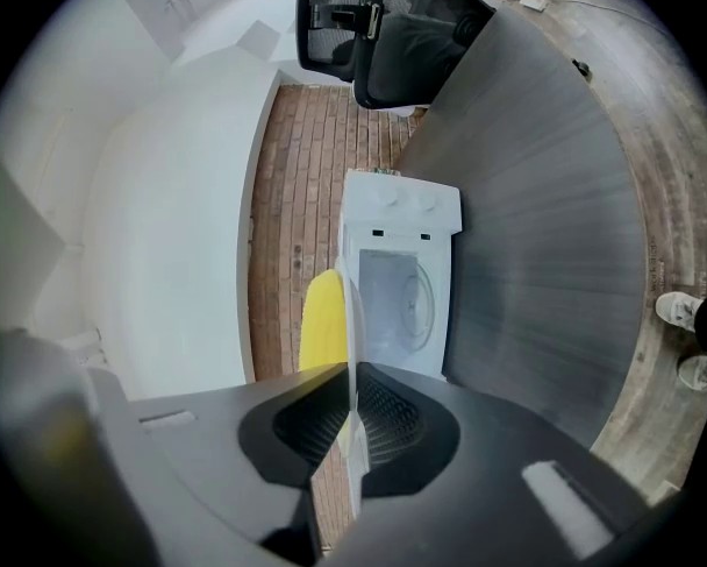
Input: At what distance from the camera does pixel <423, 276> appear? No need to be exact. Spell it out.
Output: forty-one centimetres
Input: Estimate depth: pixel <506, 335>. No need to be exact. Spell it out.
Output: twenty-two centimetres
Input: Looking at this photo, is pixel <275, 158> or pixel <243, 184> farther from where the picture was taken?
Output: pixel <275, 158>
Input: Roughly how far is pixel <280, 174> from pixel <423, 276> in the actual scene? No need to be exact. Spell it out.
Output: eighty-two centimetres
